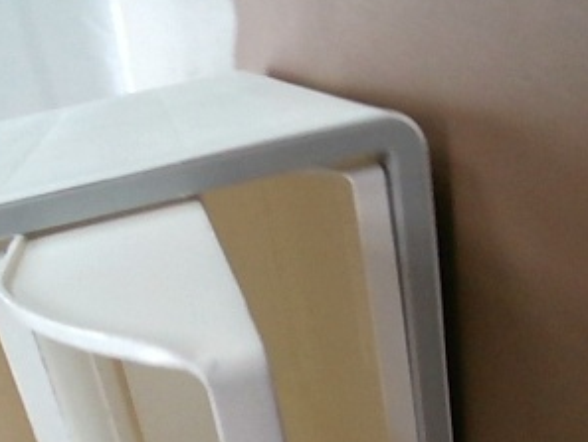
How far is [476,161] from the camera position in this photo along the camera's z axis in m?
0.255

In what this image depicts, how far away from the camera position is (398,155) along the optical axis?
0.269 m

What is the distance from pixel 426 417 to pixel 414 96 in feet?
0.404

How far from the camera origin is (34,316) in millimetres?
186

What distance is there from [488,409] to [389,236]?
0.238 feet

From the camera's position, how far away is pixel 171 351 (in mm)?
156

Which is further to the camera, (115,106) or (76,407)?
(115,106)

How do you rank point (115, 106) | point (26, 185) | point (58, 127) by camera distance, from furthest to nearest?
point (115, 106)
point (58, 127)
point (26, 185)

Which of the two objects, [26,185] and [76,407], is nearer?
[26,185]

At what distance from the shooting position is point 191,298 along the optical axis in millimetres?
182

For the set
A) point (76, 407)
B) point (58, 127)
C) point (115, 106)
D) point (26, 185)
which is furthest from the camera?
point (115, 106)

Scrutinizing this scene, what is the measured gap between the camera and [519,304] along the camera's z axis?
0.238 meters

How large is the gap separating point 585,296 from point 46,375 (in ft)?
0.595

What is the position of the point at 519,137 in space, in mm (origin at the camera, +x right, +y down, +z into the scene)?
(63, -23, 223)

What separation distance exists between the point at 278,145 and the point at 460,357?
110 mm

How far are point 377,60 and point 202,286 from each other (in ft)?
0.589

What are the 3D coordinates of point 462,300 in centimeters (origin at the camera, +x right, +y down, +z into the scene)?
(6.2, 3.0, 28.4)

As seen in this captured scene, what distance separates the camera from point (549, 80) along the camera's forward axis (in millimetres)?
203

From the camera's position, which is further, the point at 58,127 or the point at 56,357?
the point at 58,127

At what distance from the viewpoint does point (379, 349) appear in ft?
0.971

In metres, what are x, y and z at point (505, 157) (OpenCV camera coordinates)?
(0.062, -0.018, 0.233)

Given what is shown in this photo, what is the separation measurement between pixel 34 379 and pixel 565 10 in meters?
0.204

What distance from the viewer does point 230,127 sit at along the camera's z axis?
1.002 feet
